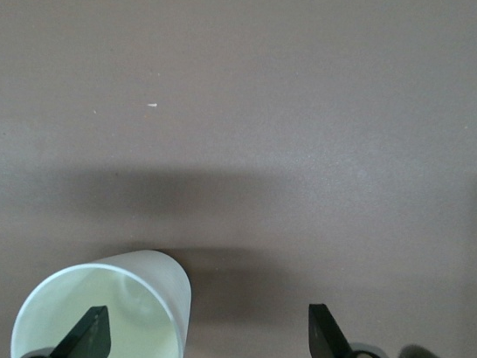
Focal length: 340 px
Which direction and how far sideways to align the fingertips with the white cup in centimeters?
My estimate is 4.9 centimeters to the left.
